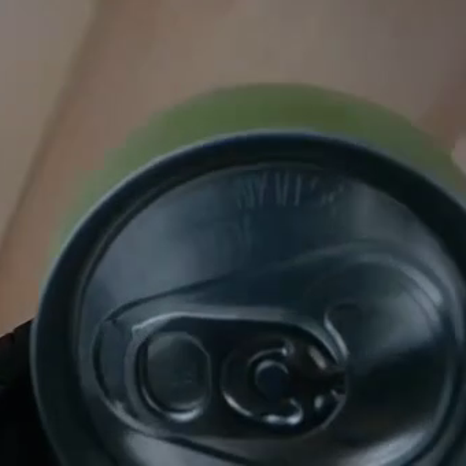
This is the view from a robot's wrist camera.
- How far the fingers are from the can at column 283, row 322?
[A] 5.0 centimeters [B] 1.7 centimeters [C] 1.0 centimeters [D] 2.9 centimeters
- A
